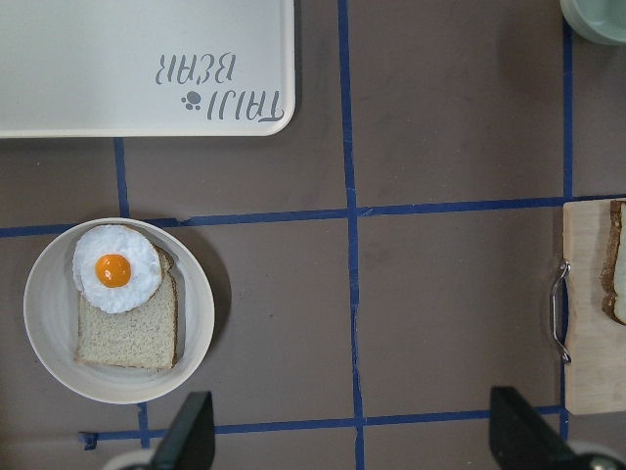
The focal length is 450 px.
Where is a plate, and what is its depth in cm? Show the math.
Pixel: (51, 294)
Endpoints: (23, 311), (213, 311)
Span in the image = 213 - 23 = 190 px
Real span: about 19.9 cm
Distance = focal length * real span / span in the image = 450 * 19.9 / 190 = 47.1 cm
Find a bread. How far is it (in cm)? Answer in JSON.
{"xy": [135, 338], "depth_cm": 48.9}
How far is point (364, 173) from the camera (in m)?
0.494
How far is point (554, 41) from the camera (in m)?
0.482
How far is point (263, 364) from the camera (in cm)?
51.5
